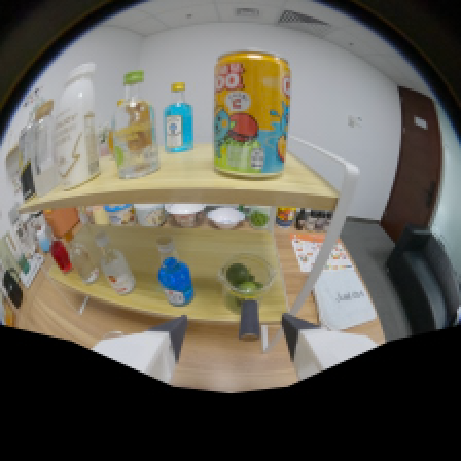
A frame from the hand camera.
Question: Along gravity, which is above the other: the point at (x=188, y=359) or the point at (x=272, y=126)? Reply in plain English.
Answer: Of the point at (x=188, y=359) and the point at (x=272, y=126), the point at (x=272, y=126) is higher.

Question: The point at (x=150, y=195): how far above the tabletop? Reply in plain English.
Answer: Measured up from the tabletop, the point at (x=150, y=195) is at 12.8 in.

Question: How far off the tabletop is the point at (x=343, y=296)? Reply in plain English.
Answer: Measured up from the tabletop, the point at (x=343, y=296) is at 0.8 in.

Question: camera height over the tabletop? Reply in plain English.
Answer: The camera is 14.6 in above the tabletop.

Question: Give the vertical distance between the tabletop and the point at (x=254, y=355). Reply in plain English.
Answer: The point at (x=254, y=355) is 0.0 in above the tabletop.

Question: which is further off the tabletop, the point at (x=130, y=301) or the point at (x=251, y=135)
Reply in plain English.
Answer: The one that's higher is the point at (x=251, y=135).

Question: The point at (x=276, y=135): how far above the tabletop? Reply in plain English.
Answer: The point at (x=276, y=135) is 14.3 in above the tabletop.

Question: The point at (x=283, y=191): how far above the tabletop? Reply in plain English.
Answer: Relative to the tabletop, the height of the point at (x=283, y=191) is 13.0 in.

